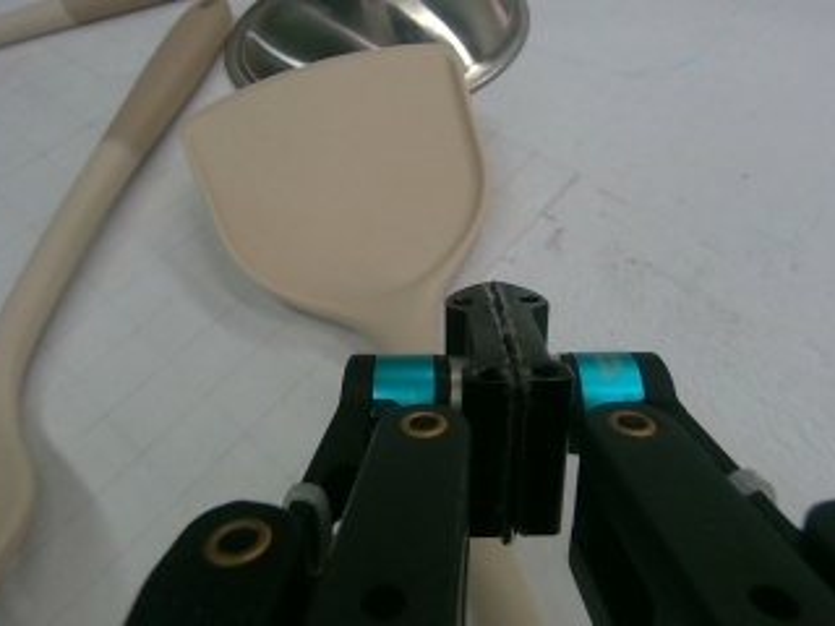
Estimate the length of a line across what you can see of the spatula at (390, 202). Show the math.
Actual size ~ 8.8 cm
Endpoints: (224, 243), (485, 180)
Size in the image = sqrt((485 - 224)**2 + (243 - 180)**2) = 268 px
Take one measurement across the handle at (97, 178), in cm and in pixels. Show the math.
Actual size ~ 1.6 cm
Endpoints: (82, 169), (120, 192)
Size in the image = sqrt((120 - 82)**2 + (192 - 169)**2) = 44 px
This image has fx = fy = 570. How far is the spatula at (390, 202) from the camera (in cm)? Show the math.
Distance from the camera = focal length * actual size / size in the image = 570 * 8.8 / 268 = 18.7 cm
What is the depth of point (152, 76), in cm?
24.0
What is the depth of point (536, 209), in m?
0.200
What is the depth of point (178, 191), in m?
0.223
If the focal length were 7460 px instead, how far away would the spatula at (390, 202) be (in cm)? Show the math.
Distance from the camera = focal length * actual size / size in the image = 7460 * 8.8 / 268 = 245.0 cm
